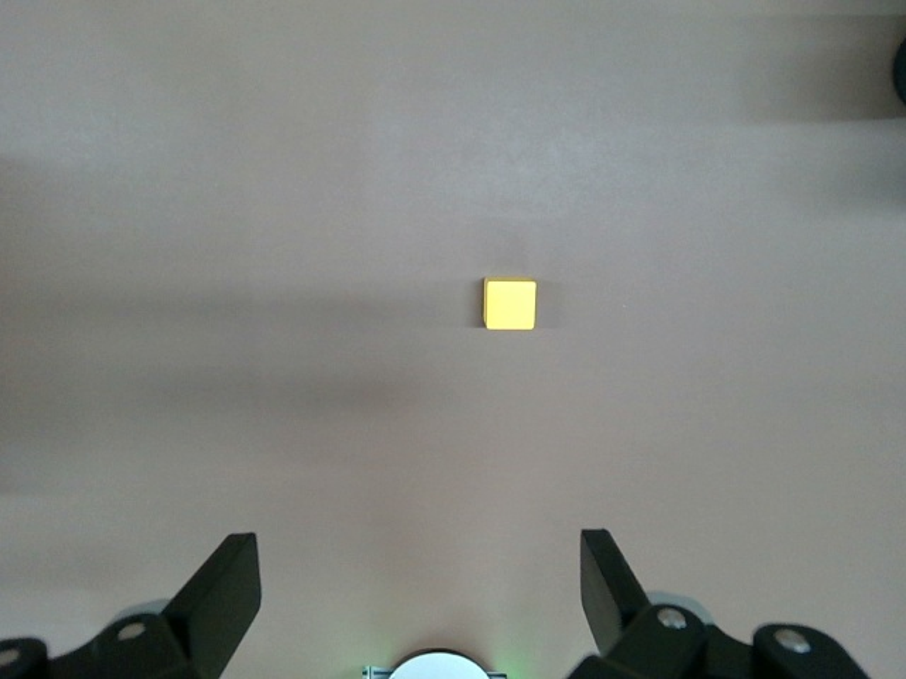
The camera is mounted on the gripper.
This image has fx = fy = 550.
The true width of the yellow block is 5.2 centimetres.
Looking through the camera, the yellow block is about 55.8 centimetres away.
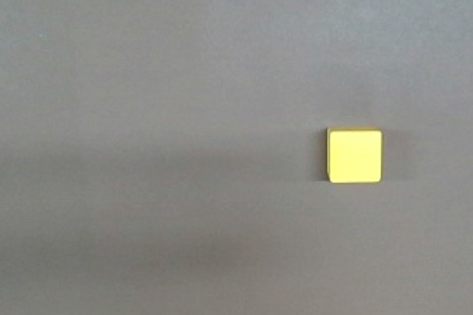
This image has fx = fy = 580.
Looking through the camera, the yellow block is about 55.2 centimetres away.
